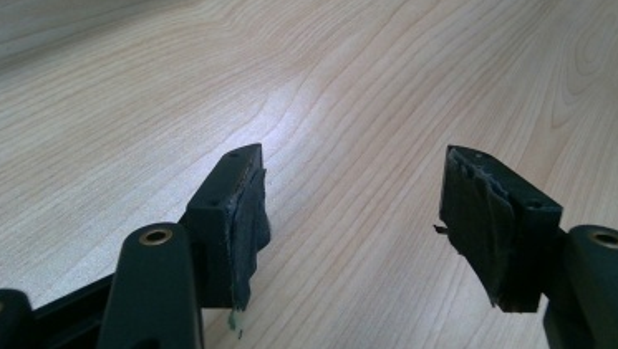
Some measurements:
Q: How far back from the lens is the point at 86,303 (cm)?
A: The point at 86,303 lies at roughly 6.5 centimeters from the camera.
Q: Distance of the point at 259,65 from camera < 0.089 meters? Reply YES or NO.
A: NO
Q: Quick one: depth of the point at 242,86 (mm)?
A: The point at 242,86 lies at roughly 168 millimeters from the camera.
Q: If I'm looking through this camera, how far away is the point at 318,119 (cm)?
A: The z-distance from the camera to the point at 318,119 is 17.3 centimeters.
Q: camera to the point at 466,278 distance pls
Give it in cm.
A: Measured from the camera, the point at 466,278 is 16.1 centimeters away.
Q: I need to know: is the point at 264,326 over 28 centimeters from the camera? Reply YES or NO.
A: NO
